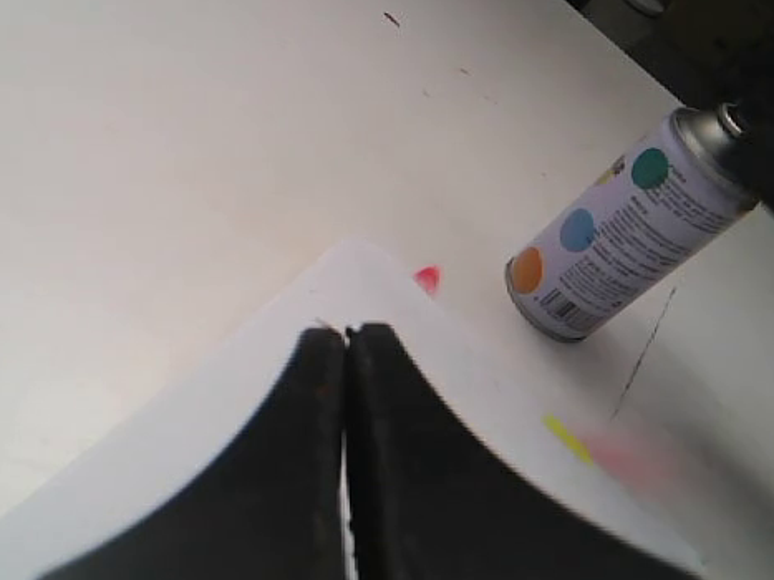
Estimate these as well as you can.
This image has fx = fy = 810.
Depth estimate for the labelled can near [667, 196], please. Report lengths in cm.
Around 37.2 centimeters.
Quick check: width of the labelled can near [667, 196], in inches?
Around 2.2 inches.
